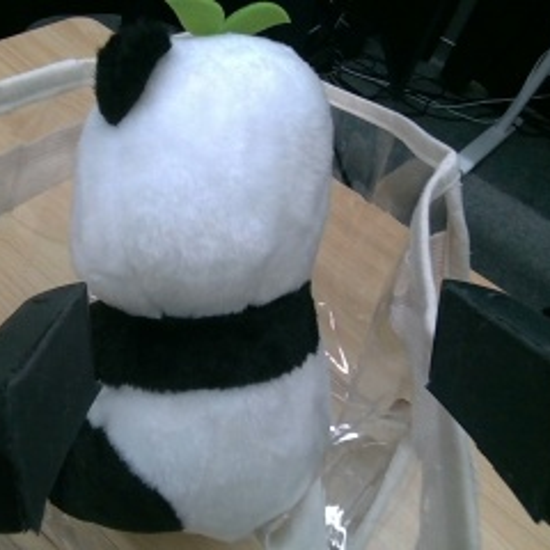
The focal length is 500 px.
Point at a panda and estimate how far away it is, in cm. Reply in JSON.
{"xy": [193, 459], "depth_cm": 18.0}
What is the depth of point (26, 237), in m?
0.379
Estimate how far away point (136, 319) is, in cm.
18.8
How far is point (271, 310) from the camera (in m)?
0.195
